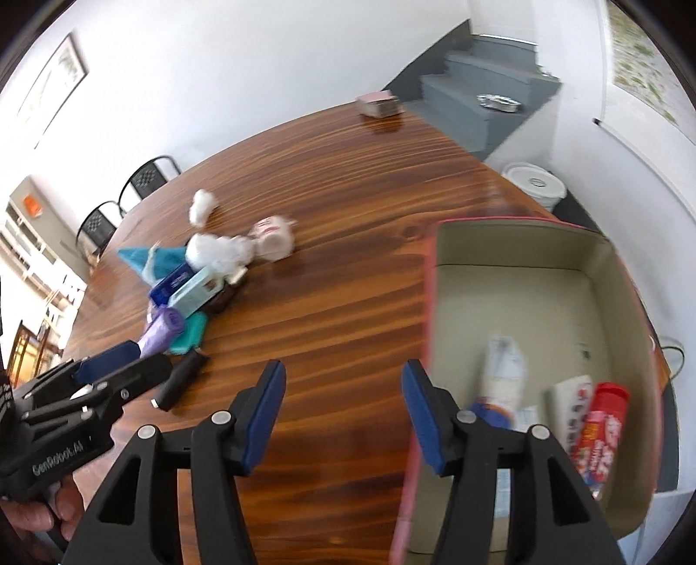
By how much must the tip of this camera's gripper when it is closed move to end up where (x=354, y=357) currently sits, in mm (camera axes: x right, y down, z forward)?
(8, 12, 83)

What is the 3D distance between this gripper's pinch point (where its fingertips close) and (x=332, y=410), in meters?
0.080

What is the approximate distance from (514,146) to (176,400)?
1.452m

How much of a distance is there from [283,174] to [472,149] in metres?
1.003

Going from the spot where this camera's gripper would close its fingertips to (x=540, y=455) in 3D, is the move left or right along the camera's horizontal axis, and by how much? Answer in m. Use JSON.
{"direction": "right", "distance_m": 0.056}

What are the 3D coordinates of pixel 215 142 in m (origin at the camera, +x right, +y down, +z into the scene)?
(-0.971, -1.175, 1.620)

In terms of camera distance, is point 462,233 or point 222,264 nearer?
point 462,233

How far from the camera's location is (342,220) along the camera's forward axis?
0.312 m

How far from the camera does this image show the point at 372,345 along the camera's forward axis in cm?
21.4

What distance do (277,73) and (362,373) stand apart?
6.351 ft

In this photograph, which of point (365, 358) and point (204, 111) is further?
point (204, 111)

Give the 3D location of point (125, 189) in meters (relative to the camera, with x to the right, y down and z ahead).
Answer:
(-1.775, -0.877, 1.507)

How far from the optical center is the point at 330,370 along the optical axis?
0.691 feet

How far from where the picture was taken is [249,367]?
23.1 cm

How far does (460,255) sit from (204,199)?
16.20 inches

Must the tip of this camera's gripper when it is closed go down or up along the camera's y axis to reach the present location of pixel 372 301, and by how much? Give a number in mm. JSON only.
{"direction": "up", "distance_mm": 33}

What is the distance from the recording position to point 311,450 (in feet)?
0.578

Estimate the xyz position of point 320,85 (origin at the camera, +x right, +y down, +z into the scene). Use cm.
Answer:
(-15.4, -142.7, 138.7)

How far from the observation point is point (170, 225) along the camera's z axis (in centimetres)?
47.2

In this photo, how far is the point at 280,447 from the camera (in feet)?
0.598

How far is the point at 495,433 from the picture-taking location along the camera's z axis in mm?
65

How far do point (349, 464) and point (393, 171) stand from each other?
1.181ft

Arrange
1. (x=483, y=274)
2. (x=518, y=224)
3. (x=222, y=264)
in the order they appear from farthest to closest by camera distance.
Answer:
(x=222, y=264) > (x=483, y=274) > (x=518, y=224)

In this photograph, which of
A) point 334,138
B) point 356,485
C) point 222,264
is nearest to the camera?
point 356,485

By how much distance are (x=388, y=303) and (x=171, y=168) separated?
2.186 m

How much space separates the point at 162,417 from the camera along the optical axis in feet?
0.721

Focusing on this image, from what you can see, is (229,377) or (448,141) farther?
(448,141)
